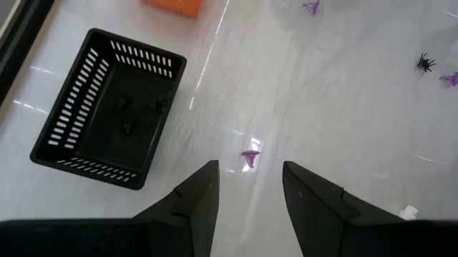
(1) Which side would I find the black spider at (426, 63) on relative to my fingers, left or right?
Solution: right
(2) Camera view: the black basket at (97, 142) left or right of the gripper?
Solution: left
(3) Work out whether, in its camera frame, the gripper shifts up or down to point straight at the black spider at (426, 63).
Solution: up
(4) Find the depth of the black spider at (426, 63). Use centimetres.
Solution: 37.7
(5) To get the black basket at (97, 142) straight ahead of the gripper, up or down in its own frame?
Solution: down
